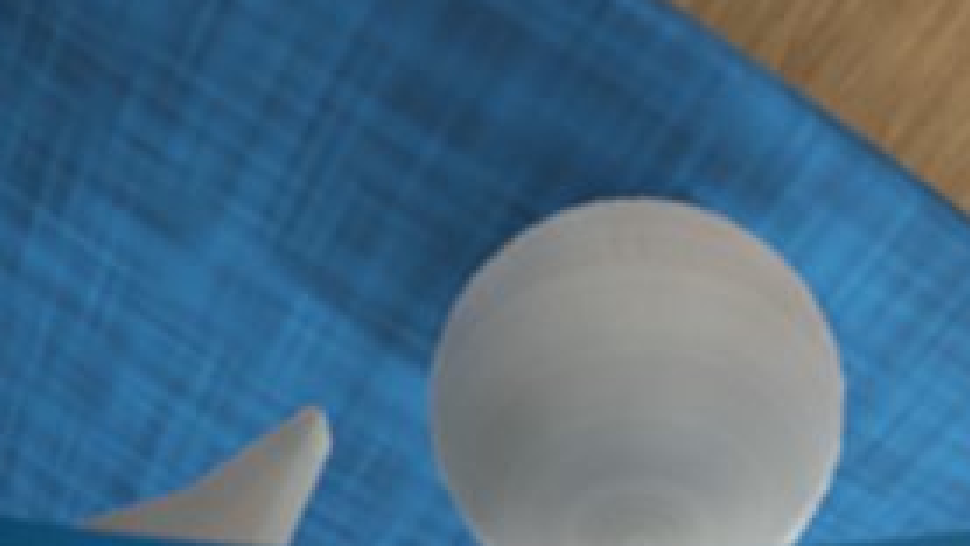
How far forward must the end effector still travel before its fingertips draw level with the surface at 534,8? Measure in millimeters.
34
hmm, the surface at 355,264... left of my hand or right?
left
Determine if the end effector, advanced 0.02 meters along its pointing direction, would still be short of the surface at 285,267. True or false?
true
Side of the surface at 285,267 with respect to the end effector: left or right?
left
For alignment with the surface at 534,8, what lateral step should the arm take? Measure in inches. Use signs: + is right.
-0.7
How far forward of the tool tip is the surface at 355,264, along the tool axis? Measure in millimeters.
34
